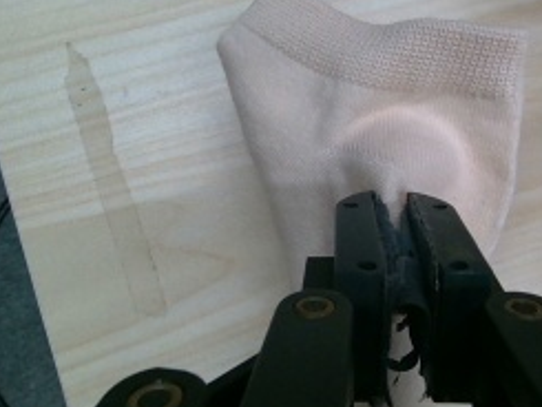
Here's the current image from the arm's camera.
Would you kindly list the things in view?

A pale pinkish-beige sock, a light wood-grain surface with a long brownish mark, a black gripper and a dark grey-blue area at the left edge are in view.

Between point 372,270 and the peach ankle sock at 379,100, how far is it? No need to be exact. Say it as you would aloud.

seven centimetres

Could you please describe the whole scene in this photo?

A pale pinkish-beige sock with a ribbed cuff lies on a light wood-grain surface, with the black gripper's jaws over its lower part. To the left, the surface has a long, faint brownish mark with a pointed end. A dark grey-blue area shows beyond the surface's edge at the lower left.

